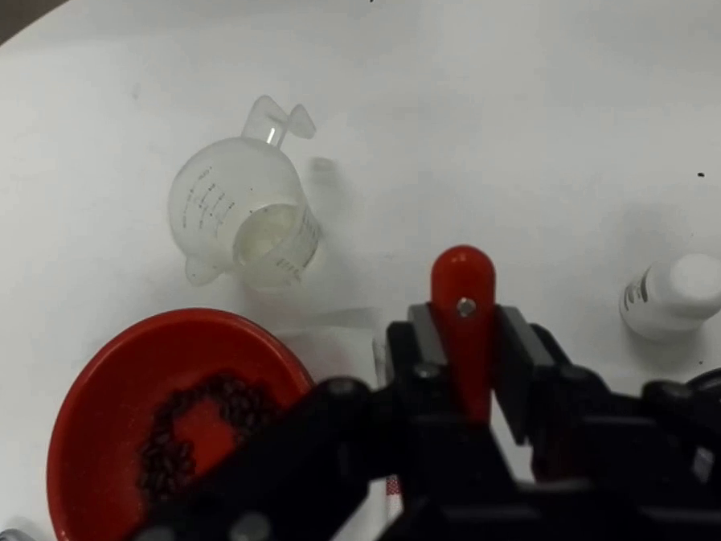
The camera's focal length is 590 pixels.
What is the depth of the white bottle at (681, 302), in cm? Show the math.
True size ≈ 4.2 cm
Opposite edges: (651, 266), (700, 325)
Apparent size = sqrt((700 - 651)^2 + (325 - 266)^2) = 77 px
Distance = focal length * true size / apparent size = 590 * 4.2 / 77 = 32.2 cm
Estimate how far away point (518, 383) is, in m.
0.136
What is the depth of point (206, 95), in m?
0.468
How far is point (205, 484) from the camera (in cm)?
9.5
